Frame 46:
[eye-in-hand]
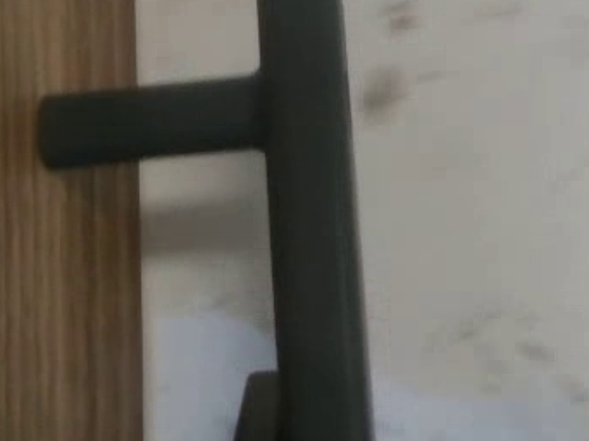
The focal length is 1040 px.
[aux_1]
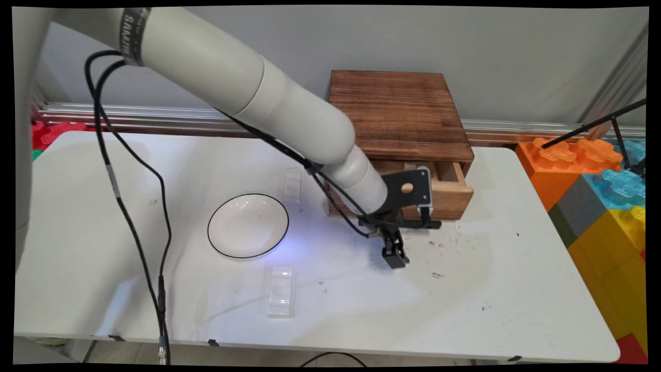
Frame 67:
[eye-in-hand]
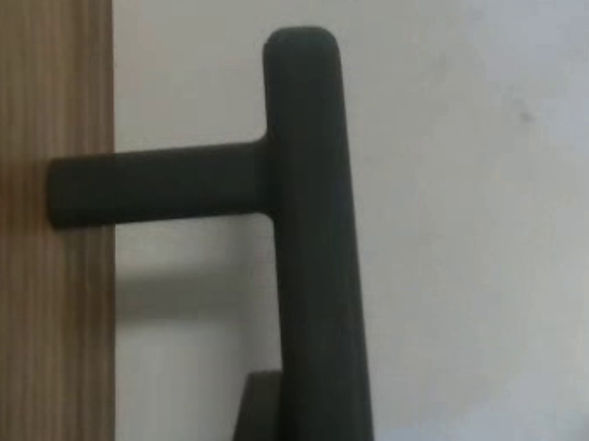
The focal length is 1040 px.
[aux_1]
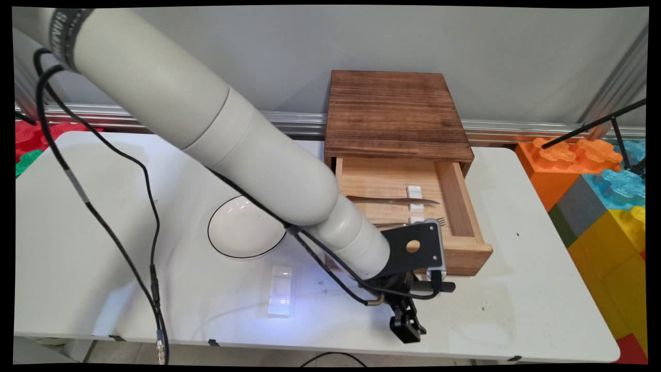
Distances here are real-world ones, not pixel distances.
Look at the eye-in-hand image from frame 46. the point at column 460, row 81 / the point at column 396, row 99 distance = 1.5 cm
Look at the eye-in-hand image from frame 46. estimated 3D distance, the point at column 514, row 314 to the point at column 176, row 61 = 9.9 cm
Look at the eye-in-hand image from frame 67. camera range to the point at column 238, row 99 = 26.1 cm
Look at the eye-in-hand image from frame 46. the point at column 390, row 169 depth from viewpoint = 23.9 cm
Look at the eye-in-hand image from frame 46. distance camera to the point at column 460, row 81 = 24.0 cm
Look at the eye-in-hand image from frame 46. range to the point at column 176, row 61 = 25.0 cm
